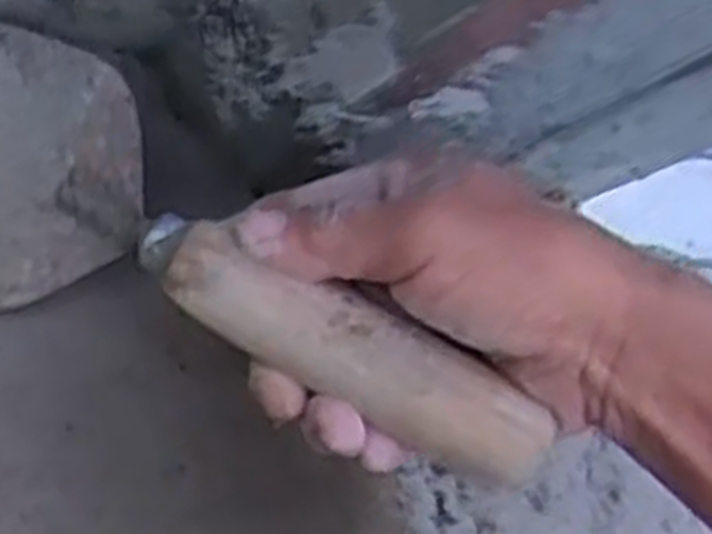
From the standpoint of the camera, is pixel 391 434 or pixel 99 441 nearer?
pixel 391 434

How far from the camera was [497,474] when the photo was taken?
373 millimetres

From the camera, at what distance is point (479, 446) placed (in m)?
0.372

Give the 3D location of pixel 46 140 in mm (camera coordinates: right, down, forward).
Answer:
(-104, -43, 430)

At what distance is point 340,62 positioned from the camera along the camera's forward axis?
37.8cm

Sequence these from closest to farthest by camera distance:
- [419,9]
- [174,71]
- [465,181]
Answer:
[419,9], [465,181], [174,71]

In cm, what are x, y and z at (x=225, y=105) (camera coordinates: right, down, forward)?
(-4.5, -5.6, 44.6)

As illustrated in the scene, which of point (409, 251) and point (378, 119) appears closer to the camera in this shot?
point (409, 251)

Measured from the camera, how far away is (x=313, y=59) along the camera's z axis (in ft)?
1.274

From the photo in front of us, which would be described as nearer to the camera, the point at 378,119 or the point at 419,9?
the point at 419,9

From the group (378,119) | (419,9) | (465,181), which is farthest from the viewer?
(378,119)

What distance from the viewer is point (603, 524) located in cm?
53.7

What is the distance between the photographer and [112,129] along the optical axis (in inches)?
17.08

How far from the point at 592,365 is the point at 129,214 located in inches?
6.39

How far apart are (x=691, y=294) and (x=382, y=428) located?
9.4 centimetres

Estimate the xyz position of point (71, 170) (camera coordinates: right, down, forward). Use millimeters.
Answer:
(-96, -33, 429)

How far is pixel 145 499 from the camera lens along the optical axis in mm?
431

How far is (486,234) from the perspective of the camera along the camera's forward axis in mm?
346

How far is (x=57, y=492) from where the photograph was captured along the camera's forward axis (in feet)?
1.383

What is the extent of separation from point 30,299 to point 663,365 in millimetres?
202

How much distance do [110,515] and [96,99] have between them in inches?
5.55

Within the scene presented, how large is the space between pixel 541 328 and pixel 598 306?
0.016 m

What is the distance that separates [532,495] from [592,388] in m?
0.171
